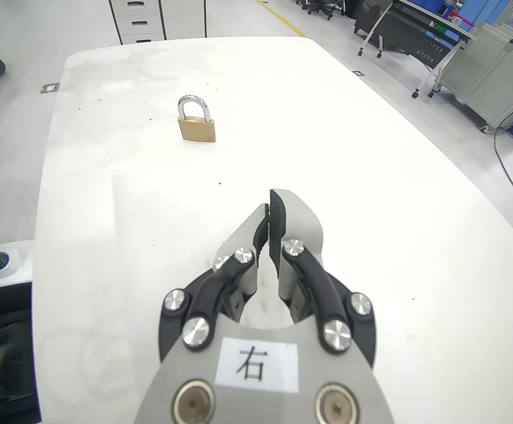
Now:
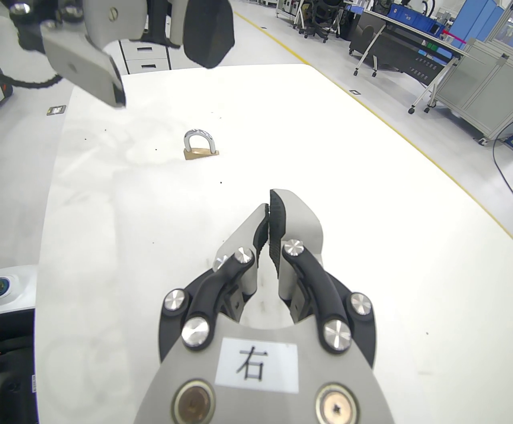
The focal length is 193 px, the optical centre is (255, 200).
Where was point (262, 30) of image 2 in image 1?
[264, 5]
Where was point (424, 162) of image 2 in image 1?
[423, 141]
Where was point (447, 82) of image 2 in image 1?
[452, 66]
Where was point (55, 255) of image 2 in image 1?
[51, 224]
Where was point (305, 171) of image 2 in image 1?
[303, 146]
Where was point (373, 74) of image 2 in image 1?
[378, 55]
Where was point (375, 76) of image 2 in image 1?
[380, 57]
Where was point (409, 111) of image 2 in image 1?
[413, 95]
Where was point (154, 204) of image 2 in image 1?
[149, 176]
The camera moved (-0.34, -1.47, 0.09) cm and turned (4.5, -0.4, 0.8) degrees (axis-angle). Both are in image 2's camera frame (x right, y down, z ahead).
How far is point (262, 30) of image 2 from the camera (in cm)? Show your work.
Same point in image 1: (264, 5)
Lens distortion: too large to triangulate
Estimated depth: about 335.7 cm
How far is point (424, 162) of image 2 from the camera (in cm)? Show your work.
Same point in image 1: (423, 141)
Lens distortion: too large to triangulate
Estimated depth: about 34.5 cm
